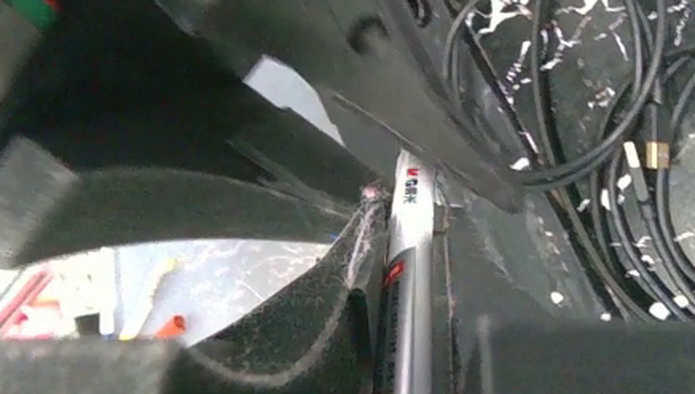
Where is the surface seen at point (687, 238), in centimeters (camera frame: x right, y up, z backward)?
(16.7, -2.1, -32.2)

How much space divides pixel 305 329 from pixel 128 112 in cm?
6.4

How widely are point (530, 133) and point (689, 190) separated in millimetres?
97

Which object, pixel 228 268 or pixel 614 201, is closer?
pixel 614 201

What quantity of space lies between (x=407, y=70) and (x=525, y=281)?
277 millimetres

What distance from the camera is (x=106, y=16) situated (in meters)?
0.112

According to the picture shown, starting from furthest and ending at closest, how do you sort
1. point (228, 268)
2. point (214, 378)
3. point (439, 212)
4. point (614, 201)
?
point (228, 268) > point (614, 201) > point (439, 212) > point (214, 378)

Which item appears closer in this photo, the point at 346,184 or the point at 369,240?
the point at 369,240

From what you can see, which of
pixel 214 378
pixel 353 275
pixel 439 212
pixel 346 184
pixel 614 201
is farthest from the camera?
pixel 614 201

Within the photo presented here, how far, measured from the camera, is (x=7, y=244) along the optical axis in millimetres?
110

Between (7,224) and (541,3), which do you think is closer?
(7,224)

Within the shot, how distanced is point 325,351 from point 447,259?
0.038m

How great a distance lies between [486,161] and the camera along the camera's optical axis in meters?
0.167

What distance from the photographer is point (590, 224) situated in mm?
360

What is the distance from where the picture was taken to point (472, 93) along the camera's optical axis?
1.347 feet

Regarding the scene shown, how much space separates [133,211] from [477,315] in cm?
6.7

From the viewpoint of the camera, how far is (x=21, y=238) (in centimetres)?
11.0

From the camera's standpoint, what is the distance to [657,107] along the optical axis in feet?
1.029

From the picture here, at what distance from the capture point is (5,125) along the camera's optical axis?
0.359 feet

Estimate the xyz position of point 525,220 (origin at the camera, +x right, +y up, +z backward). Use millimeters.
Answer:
(102, -14, -389)

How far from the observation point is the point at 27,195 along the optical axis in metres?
0.108

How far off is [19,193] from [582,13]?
0.319 metres

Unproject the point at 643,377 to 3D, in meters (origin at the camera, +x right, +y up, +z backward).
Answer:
(0.014, -0.009, -0.032)
